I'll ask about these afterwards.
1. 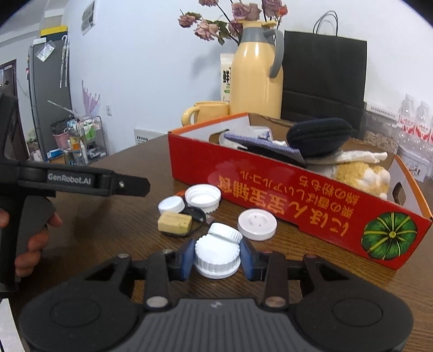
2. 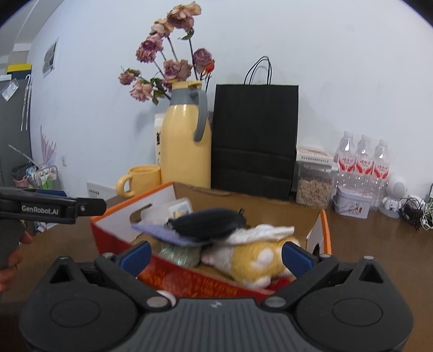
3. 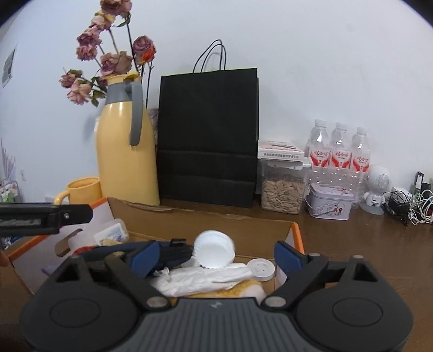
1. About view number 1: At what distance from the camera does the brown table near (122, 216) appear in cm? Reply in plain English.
The scene depth at the brown table near (122, 216) is 22.0 centimeters.
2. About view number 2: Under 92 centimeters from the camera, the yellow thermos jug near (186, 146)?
Yes
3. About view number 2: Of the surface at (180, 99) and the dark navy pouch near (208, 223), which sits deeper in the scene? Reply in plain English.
For the surface at (180, 99) versus the dark navy pouch near (208, 223), the deeper object is the surface at (180, 99).
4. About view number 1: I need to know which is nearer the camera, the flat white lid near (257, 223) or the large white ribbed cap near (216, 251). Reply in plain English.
Looking at the flat white lid near (257, 223) and the large white ribbed cap near (216, 251), the camera sits closer to the large white ribbed cap.
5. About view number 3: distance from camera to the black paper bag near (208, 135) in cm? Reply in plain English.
Along the camera's viewing axis, the black paper bag near (208, 135) is 45.8 centimeters out.
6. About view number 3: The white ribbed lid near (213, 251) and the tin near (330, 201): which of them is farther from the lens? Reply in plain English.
Checking the white ribbed lid near (213, 251) against the tin near (330, 201), the farther from the camera turns out to be the tin.
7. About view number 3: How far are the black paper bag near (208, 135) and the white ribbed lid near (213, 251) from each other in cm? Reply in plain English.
Straight-line distance, the black paper bag near (208, 135) to the white ribbed lid near (213, 251): 36.2 centimeters.
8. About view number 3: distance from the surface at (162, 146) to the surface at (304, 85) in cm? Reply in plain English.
The real-world distance between the surface at (162, 146) and the surface at (304, 85) is approximately 41.7 centimeters.
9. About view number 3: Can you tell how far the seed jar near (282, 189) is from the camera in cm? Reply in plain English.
The distance from the camera to the seed jar near (282, 189) is 43.3 centimeters.
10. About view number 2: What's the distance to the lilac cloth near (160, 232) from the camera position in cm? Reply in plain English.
The z-distance from the camera to the lilac cloth near (160, 232) is 24.5 centimeters.
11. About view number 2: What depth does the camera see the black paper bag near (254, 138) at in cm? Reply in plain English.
The picture puts the black paper bag near (254, 138) at a depth of 54.6 centimeters.
